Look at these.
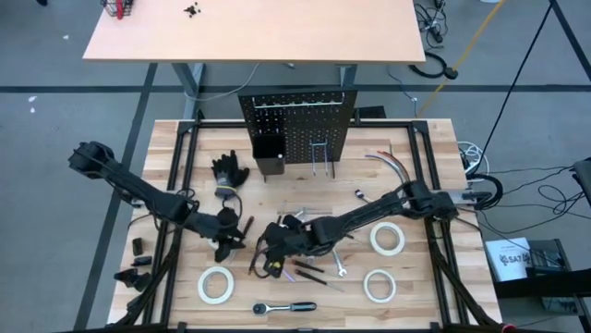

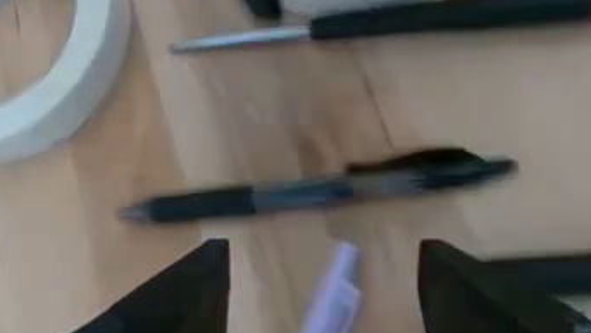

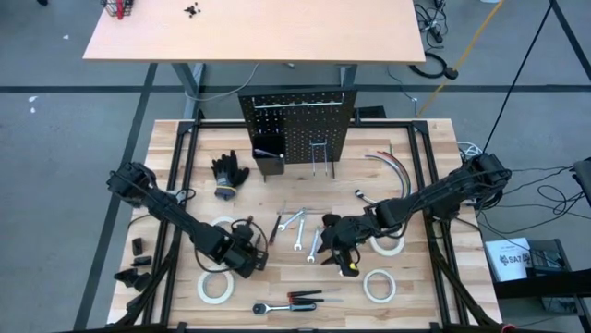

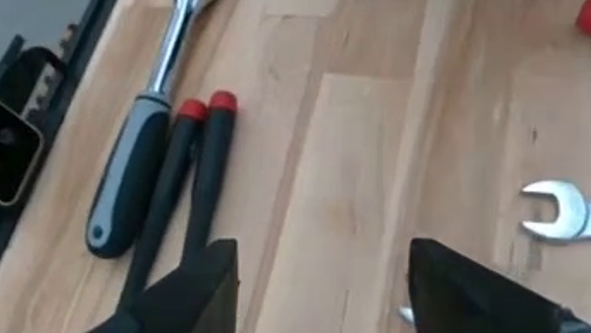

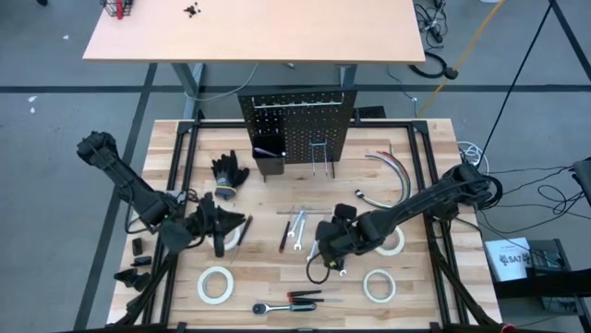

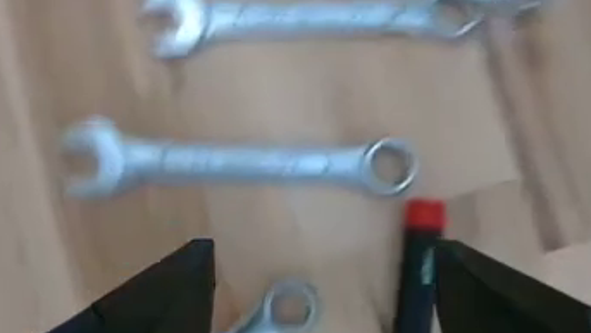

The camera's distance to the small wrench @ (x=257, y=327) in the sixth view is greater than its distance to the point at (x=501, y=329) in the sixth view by twelve centimetres.
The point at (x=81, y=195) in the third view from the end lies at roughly twenty-eight centimetres from the camera.
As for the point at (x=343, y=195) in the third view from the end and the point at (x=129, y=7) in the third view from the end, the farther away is the point at (x=129, y=7) in the third view from the end.
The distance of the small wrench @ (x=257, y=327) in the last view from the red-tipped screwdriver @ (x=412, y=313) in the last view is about six centimetres.
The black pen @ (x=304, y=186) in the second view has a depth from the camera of twenty centimetres.
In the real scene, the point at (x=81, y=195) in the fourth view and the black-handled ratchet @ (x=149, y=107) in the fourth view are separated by six centimetres, point to point.
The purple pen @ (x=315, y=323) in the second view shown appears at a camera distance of eighteen centimetres.
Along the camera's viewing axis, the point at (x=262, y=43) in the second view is twenty-three centimetres out.
